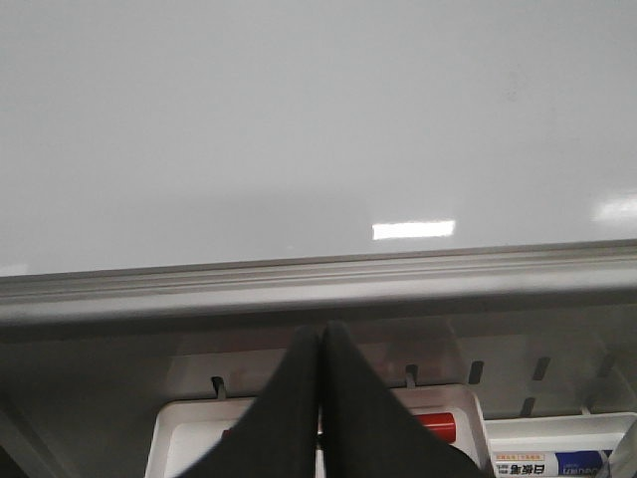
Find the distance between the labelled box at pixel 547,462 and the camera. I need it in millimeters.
It's about 315 millimeters away.
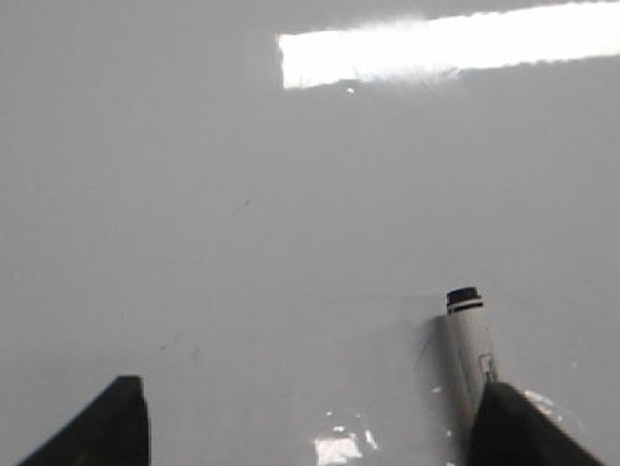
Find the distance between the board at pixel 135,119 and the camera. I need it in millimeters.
It's about 332 millimeters away.
